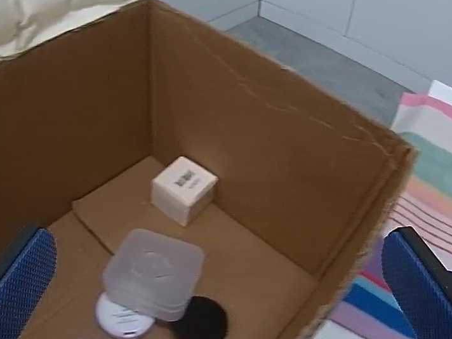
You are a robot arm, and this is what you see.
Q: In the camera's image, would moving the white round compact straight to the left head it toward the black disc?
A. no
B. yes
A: A
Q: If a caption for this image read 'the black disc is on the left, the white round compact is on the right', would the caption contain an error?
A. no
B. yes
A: B
